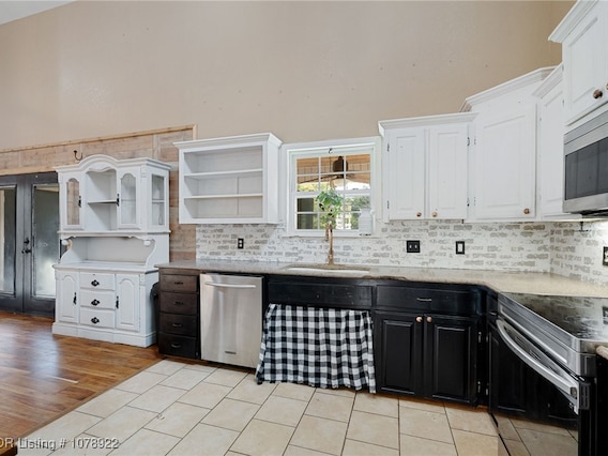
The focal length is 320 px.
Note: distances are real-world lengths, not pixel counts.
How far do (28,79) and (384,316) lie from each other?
19.6ft

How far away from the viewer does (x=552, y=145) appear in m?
2.21

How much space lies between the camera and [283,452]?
6.12 feet

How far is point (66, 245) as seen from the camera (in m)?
4.51

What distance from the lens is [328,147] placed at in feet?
11.1

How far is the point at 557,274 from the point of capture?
2.64 metres

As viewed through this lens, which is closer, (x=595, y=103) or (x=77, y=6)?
(x=595, y=103)

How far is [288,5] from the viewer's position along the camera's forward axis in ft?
11.5

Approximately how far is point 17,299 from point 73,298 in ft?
5.88

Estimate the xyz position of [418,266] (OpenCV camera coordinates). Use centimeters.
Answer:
(107, 36, 308)

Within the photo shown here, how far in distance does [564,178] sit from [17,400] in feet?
12.9

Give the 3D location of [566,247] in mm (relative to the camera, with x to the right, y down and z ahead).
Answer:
(1995, 150, 2523)

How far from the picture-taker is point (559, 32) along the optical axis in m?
1.85

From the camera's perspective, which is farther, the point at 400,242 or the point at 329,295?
the point at 400,242

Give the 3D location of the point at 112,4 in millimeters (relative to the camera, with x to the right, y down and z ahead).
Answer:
(-2546, -2971, 4232)

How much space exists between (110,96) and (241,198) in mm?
2414

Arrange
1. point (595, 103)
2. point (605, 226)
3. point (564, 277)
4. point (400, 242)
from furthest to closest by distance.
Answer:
point (400, 242)
point (564, 277)
point (605, 226)
point (595, 103)

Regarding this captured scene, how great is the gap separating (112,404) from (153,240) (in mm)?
1829

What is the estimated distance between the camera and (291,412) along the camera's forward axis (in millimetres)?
2264

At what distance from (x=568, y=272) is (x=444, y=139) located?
1362 millimetres

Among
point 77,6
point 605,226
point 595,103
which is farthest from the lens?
point 77,6

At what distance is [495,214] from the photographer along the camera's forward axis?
257cm

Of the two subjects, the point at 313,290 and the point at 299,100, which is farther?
the point at 299,100
